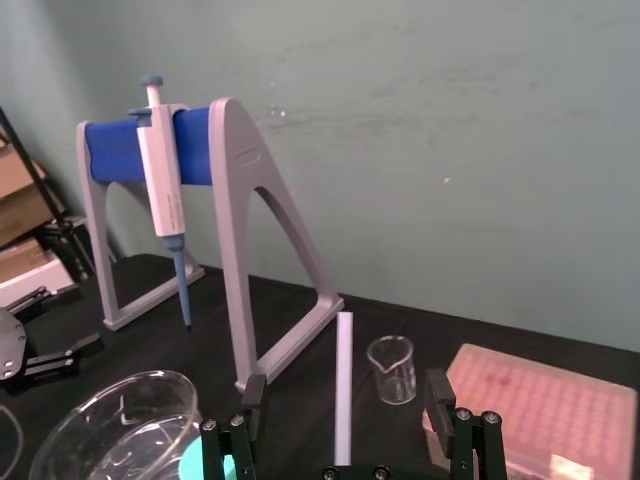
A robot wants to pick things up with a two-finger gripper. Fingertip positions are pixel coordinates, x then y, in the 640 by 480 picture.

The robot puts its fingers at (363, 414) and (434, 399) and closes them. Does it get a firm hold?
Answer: No

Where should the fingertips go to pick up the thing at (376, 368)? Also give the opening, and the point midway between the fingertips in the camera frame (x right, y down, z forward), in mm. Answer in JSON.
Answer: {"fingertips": [[360, 379], [427, 370]], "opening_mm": 61, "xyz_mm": [64, 118, 361]}

